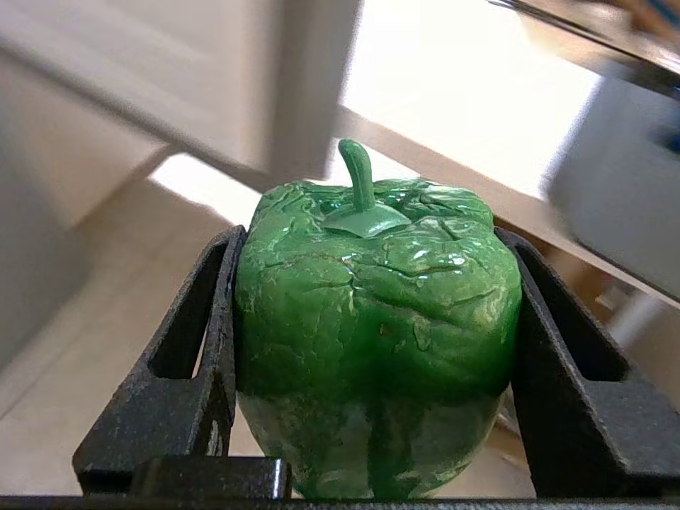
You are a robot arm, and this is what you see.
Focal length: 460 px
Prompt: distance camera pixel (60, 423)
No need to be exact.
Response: Roughly 98 cm

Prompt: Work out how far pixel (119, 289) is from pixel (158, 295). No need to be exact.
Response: Roughly 10 cm

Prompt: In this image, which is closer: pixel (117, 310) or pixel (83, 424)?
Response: Pixel (83, 424)

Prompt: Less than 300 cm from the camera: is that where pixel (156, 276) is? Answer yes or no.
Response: Yes

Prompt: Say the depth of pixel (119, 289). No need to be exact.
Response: Roughly 116 cm

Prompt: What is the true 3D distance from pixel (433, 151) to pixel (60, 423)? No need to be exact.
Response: Roughly 102 cm

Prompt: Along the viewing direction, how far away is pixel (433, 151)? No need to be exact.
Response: Roughly 41 cm

